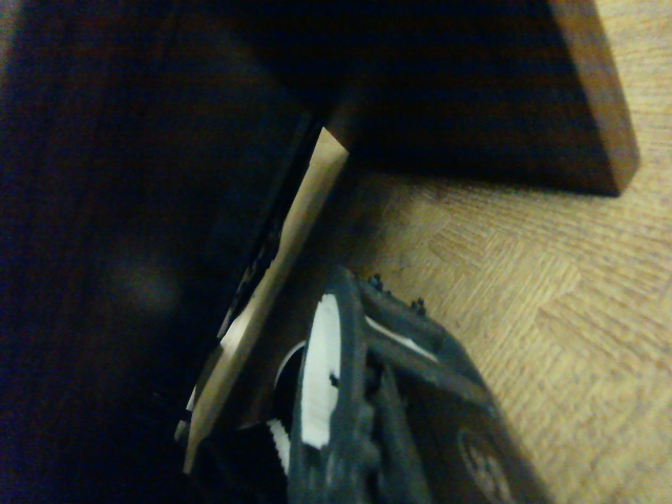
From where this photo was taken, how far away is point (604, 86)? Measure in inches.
Approximately 2.6 inches.

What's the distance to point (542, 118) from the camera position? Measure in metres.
Around 0.080 metres.

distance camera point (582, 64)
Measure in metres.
It's 0.062 metres away.

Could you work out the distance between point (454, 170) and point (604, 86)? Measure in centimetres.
They're about 8.1 centimetres apart.

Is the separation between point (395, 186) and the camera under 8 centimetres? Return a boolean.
False

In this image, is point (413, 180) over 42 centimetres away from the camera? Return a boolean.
False

